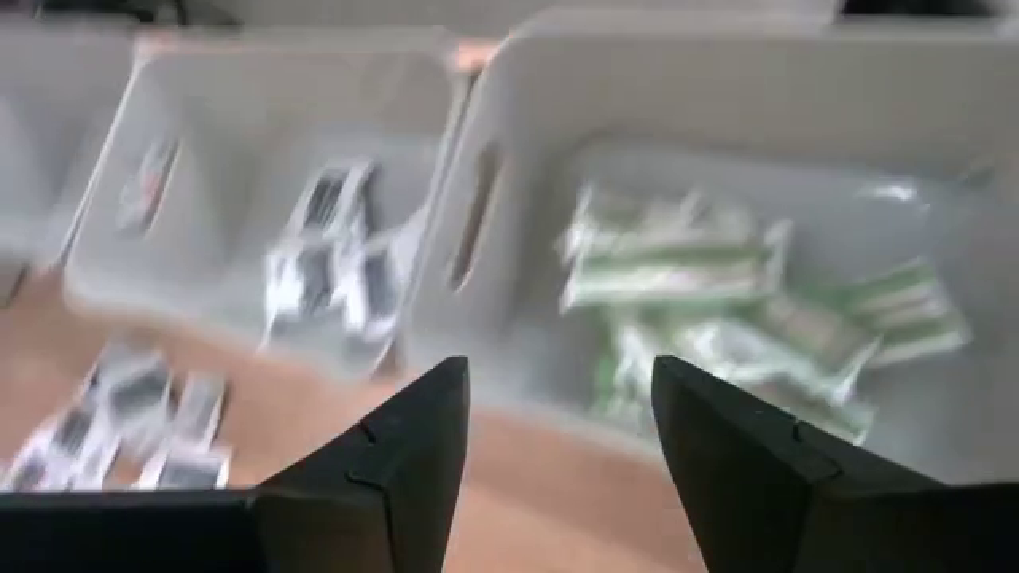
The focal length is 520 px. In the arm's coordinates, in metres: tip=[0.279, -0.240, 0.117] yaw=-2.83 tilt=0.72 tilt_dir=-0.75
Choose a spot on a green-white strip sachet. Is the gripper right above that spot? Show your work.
Green-white strip sachet: pixel (897, 301)
Going straight down, the gripper lands at: (657, 395)
Gap right in the image ≈ 0.089 m
Gap up in the image ≈ 0.031 m
Image right, in the arm's axes = (cos(yaw), sin(yaw)) = (cos(-2.83), sin(-2.83)) = (-0.952, -0.307)
Image up, in the arm's axes = (-sin(yaw), cos(yaw)) = (0.307, -0.952)
Move = gap right × image right + gap up × image up = 0.089 × (-0.952, -0.307) + 0.031 × (0.307, -0.952) = (-0.075, -0.057) m
Goal = tip + move = (0.279, -0.240) + (-0.075, -0.057) = (0.204, -0.297) m
Length of the move = √((-0.075)² + (-0.057)²) = 0.094 m
Lined up (within 0.02 m)? 0.094 ≥ 0.02, so no
